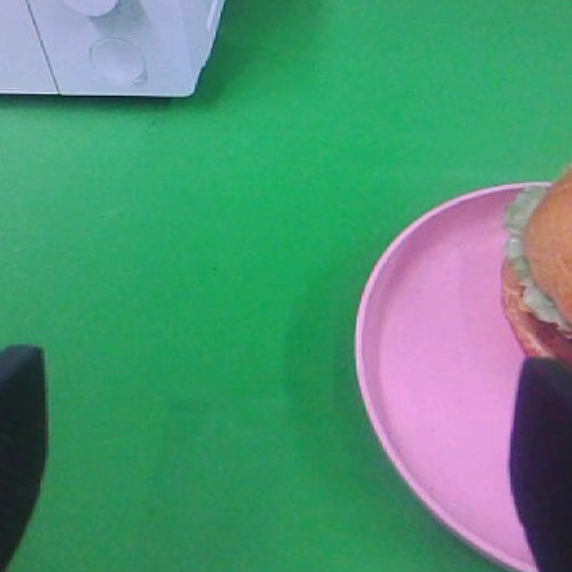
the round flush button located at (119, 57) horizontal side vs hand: left
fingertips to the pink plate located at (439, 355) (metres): 0.296
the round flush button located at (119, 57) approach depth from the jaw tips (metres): 0.409
